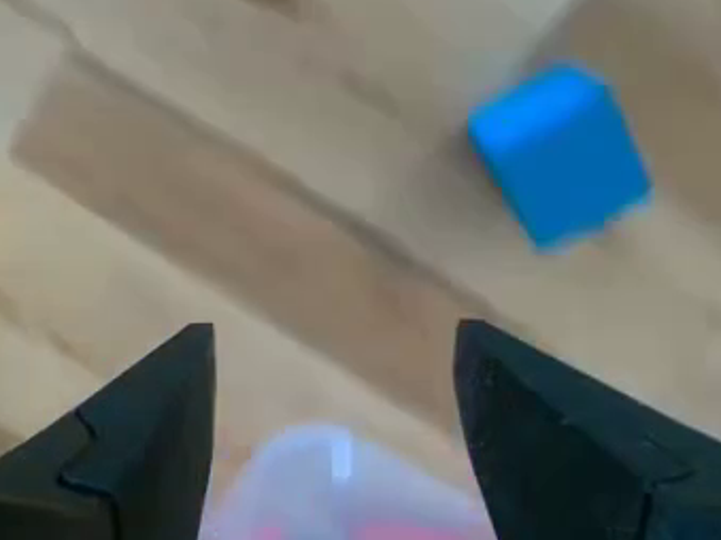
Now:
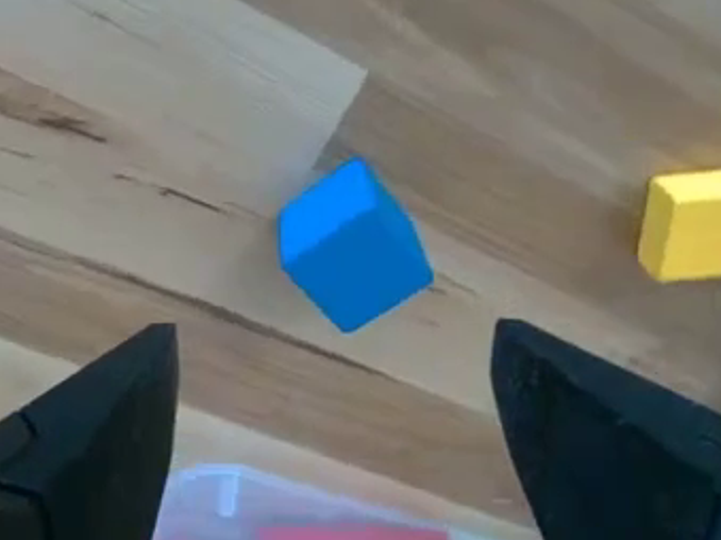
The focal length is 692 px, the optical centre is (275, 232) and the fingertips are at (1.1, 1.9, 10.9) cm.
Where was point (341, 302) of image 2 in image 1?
[541, 209]
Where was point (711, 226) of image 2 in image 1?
out of view
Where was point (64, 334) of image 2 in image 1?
[197, 240]
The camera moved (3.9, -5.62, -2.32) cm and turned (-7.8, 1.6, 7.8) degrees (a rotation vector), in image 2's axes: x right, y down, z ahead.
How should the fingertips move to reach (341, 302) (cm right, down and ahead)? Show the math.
In image 1: (541, 209)
Lens distortion: small
Without the rotation = (541, 209) rotated by (7.8, -1.6, -7.8) degrees = (511, 80)
Shift in y = 80 - 302 = -222 px
Pixels from centre = 80 - 232 = -152 px
Depth = (focal length * move down - pixels from centre * move ahead) / shift = (692 * (-5.62) - (-152) * (-2.32)) / (-222) = (-3889.04 - 352.64) / (-222) = -4241.68 / (-222) = 19.1 cm
Right of the camera = (x - centre x) * depth / focal length = (341 - 275) * 19.1 / 692 = 1.8 cm
Down from the camera = (y - centre y) * depth / focal length = (302 - 232) * 19.1 / 692 = 1.9 cm
From the fingertips = (right, down, depth) - fingertips = (1.8, 1.9, 19.1) - (1.1, 1.9, 10.9) = (0.7, 0.0, 8.2) cm
Would closing now pinch that exact spot? no
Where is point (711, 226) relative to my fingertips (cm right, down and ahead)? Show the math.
In image 1: out of view, so can't triangulate
Depth ≈ 19.6 cm
Right of the camera ≈ 12.5 cm
Down from the camera ≈ -0.2 cm
From the fingertips = (right, down, depth) - fingertips = (12.5, -0.2, 19.6) - (1.1, 1.9, 10.9) = (11.4, -2.1, 8.7) cm
Would closing now pinch that exact spot? no
